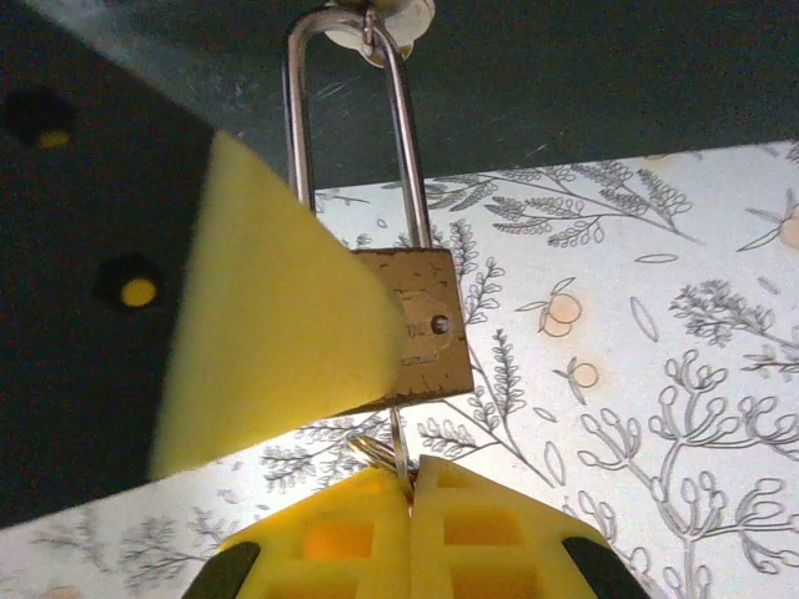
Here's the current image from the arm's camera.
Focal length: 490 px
i need the depth for the small brass padlock at pixel x=420, y=271
(Unit: centimeters) Round it. Answer in JSON.
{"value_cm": 8}

Lining up with the small brass padlock at pixel x=420, y=271 — what's the left/right and up/down move for the gripper? (Unit: centimeters) Round it. Answer in JSON. Count right and down as positive.
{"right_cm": 0, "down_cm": -4}

